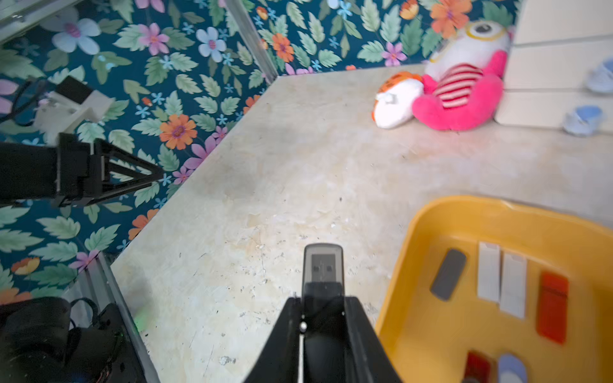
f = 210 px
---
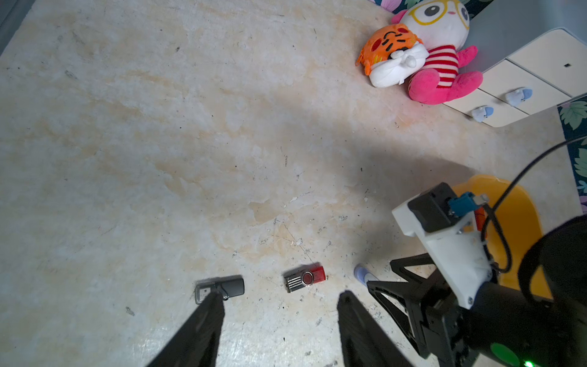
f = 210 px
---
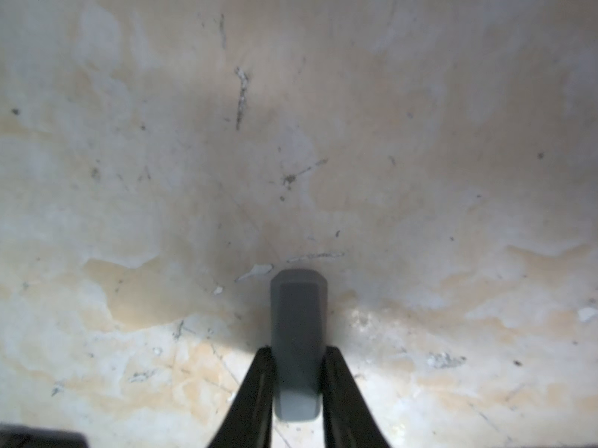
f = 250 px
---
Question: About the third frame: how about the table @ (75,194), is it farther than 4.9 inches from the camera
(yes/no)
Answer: no

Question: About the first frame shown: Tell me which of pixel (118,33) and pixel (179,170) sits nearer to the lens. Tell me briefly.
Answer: It's pixel (118,33).

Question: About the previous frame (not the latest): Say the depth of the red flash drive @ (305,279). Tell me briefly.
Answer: Depth: 10.3 inches.

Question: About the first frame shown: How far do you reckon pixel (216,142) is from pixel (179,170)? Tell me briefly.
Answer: Best guess: 5.5 inches.

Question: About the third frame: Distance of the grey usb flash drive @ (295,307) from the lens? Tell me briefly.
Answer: The grey usb flash drive @ (295,307) sits about 3.1 inches away.

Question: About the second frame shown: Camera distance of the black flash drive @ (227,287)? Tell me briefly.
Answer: The depth is 9.3 inches.

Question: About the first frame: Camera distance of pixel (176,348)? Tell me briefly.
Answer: Around 12.8 inches.

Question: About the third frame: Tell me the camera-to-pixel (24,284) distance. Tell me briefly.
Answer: 3.5 inches.

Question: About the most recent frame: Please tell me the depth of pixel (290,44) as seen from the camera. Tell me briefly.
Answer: Somewhere near 2.8 inches.

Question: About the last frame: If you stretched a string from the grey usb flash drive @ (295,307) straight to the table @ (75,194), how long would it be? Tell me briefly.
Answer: It's about 3.2 inches.

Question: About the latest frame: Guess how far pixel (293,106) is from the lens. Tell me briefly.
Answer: Estimated at 3.0 inches.

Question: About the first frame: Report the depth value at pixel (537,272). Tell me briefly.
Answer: I'd say 8.4 inches.

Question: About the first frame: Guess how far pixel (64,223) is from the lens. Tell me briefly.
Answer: It's 19.4 inches away.

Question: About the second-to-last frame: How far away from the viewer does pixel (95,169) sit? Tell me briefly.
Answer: 9.1 inches.

